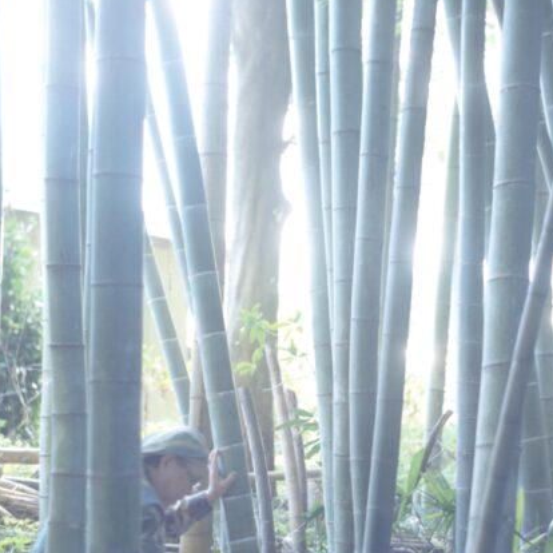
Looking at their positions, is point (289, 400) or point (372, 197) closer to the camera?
point (372, 197)

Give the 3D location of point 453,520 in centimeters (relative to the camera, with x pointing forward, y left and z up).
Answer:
(409, -60, -83)

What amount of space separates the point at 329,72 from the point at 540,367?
57.3 inches

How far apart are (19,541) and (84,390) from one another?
99.3 inches

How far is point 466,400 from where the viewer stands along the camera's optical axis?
3.77 m

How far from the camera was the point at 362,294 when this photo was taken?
3692 millimetres

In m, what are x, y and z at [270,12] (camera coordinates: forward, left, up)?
(6.99, 0.03, 1.51)

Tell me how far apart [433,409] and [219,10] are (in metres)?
2.27

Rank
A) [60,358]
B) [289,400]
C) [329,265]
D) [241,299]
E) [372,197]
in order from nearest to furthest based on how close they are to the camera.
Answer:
[60,358] < [372,197] < [329,265] < [289,400] < [241,299]

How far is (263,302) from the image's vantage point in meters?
6.61

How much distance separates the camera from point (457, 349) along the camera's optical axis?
3856 mm

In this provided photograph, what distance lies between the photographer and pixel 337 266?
396cm

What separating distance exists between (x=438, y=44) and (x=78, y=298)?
585cm

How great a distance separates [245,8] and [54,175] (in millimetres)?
4130

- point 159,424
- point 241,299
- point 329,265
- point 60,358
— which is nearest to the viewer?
point 60,358

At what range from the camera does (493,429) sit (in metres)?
2.90

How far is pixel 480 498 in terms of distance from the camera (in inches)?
112

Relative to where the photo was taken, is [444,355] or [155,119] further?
[444,355]

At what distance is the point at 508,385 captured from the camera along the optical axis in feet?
9.13

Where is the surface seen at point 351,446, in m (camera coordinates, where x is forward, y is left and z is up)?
(3.74, -0.23, -0.53)

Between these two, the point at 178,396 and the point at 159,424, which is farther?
the point at 159,424

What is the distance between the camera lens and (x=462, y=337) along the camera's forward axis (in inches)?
152

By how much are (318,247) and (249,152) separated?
2435mm
